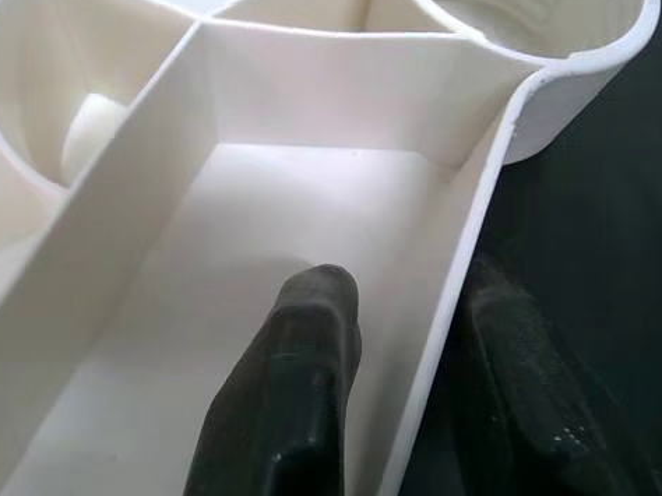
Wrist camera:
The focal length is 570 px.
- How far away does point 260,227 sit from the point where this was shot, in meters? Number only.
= 0.128
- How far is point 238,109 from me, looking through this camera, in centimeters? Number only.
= 12.7
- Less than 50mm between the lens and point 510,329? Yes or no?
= no
